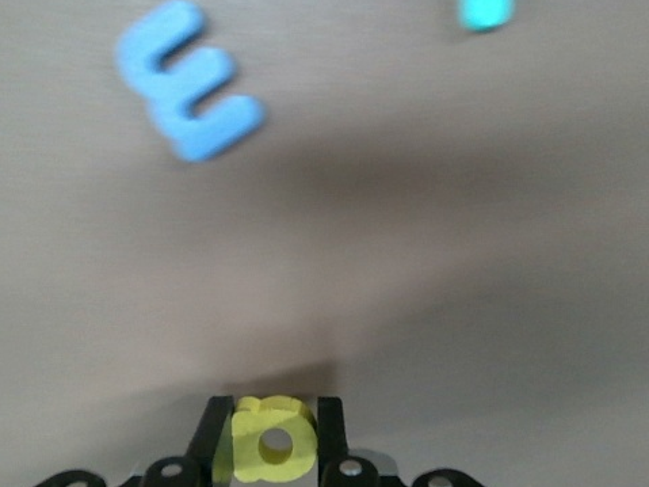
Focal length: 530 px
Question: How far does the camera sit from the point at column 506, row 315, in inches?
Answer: Around 6in.

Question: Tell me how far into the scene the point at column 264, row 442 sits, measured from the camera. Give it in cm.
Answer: Estimated at 15cm.

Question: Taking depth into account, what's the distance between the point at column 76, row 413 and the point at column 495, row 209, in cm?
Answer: Roughly 14cm in a straight line.

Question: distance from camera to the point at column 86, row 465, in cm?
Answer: Maybe 17cm.

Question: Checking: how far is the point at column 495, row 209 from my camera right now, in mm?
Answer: Maybe 148mm.

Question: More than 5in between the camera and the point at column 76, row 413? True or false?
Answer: True.

